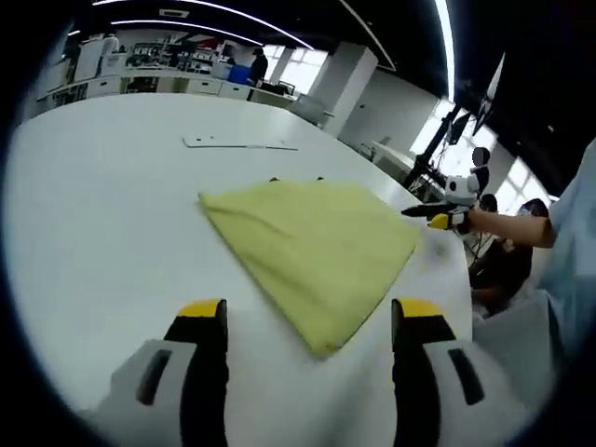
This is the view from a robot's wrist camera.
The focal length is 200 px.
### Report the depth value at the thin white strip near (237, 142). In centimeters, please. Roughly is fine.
About 37 cm.

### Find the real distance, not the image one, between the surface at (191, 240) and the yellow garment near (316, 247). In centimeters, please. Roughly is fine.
About 14 cm, straight-line.

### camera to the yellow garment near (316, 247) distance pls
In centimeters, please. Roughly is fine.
I'd estimate 22 cm.

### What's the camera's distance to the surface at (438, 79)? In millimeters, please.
It's 2807 mm away.

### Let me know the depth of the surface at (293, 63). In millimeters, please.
The surface at (293, 63) sits about 4569 mm away.

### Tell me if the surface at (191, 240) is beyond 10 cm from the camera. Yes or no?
yes

